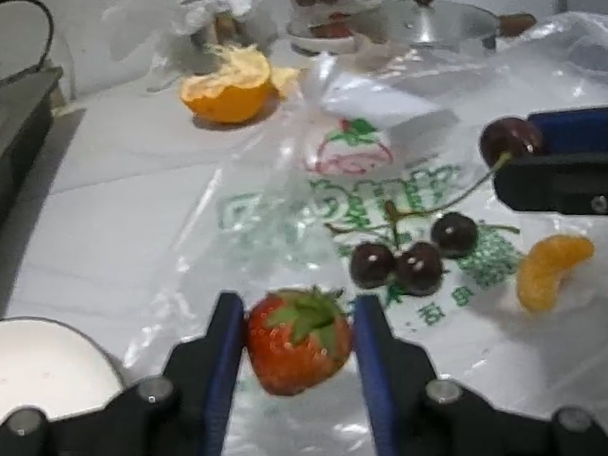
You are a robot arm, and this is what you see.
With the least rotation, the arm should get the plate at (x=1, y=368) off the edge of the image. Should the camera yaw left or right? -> right
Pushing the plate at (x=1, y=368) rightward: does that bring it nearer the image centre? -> yes
